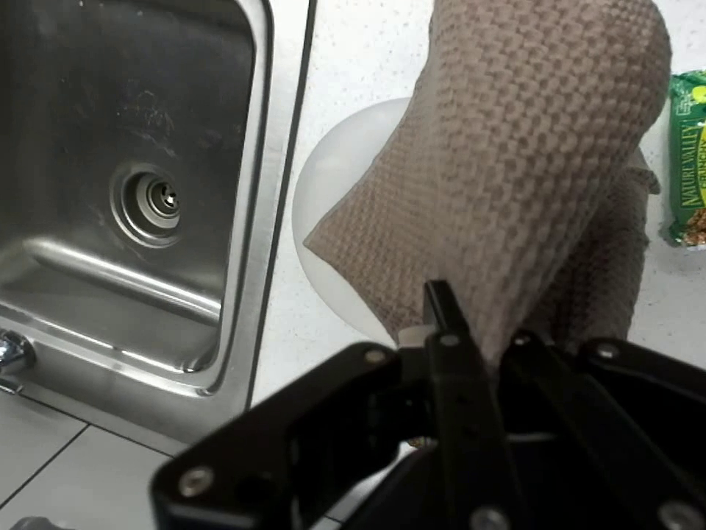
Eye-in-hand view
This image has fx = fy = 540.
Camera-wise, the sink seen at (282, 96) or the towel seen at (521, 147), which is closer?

The towel

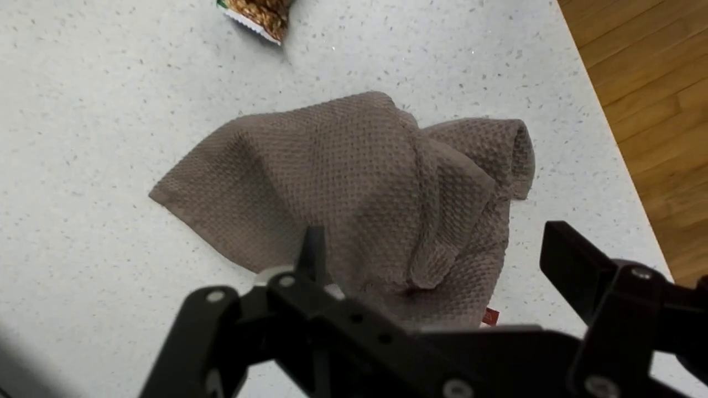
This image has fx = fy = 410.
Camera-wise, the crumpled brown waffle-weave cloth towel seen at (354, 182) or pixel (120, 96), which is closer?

The crumpled brown waffle-weave cloth towel seen at (354, 182)

